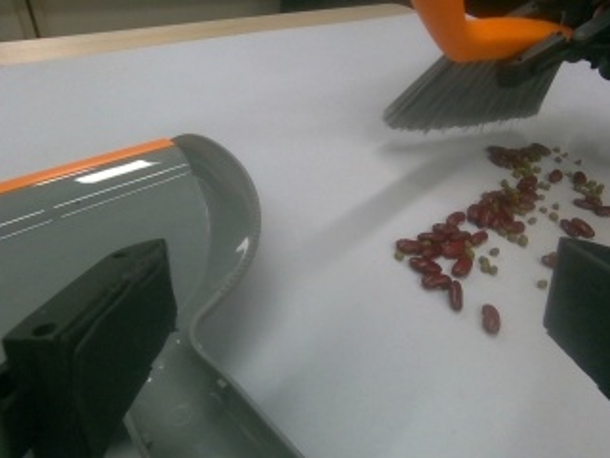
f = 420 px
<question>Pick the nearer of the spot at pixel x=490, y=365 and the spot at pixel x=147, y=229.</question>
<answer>Comparing the spot at pixel x=490, y=365 with the spot at pixel x=147, y=229, the nearer to the camera is the spot at pixel x=490, y=365.</answer>
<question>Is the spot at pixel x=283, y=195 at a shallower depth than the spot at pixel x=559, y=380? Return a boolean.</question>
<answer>False</answer>
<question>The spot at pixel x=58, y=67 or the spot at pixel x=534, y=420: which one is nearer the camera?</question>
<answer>Between the spot at pixel x=58, y=67 and the spot at pixel x=534, y=420, the lens is nearest to the spot at pixel x=534, y=420.</answer>
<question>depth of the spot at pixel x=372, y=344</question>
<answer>The range from the camera to the spot at pixel x=372, y=344 is 6.8 inches.</answer>
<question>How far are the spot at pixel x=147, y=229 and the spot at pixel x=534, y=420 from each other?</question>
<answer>The spot at pixel x=147, y=229 and the spot at pixel x=534, y=420 are 7.4 inches apart.</answer>
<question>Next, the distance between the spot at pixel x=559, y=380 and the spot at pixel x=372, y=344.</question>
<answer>Taking depth into account, the spot at pixel x=559, y=380 and the spot at pixel x=372, y=344 are 3.2 inches apart.</answer>
